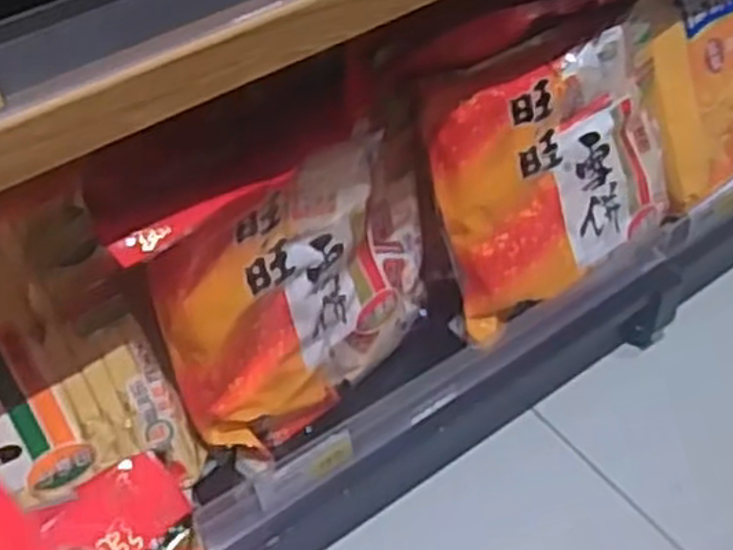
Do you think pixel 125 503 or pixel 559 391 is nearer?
pixel 125 503

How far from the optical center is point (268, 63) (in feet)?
1.608

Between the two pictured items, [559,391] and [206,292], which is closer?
[206,292]

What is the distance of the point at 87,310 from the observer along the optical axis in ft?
2.025

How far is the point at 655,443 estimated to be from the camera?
814 mm

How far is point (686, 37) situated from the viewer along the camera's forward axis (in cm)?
78.8

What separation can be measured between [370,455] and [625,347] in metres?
0.303

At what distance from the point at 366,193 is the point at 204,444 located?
21.9 centimetres

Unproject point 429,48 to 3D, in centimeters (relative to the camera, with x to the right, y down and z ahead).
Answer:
(4.5, -16.1, 65.5)

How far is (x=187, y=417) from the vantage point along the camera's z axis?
2.212ft

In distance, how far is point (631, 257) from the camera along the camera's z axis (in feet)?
2.581

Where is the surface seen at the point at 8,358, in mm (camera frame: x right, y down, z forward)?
(-225, 52, 602)

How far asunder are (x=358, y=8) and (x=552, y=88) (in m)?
0.229

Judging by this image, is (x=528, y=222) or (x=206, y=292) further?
(x=528, y=222)

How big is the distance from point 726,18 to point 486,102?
0.310 m

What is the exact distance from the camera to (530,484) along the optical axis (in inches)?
31.46

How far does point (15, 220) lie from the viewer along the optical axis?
1.912 ft

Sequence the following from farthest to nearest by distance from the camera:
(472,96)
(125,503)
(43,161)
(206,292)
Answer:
(472,96) → (206,292) → (125,503) → (43,161)

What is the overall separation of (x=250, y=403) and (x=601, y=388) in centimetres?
34.4

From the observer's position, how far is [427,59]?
651mm

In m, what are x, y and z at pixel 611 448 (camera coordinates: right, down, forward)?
(0.213, 0.149, 0.813)

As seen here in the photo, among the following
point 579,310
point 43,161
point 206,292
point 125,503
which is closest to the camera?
point 43,161

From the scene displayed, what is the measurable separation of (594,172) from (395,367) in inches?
9.07
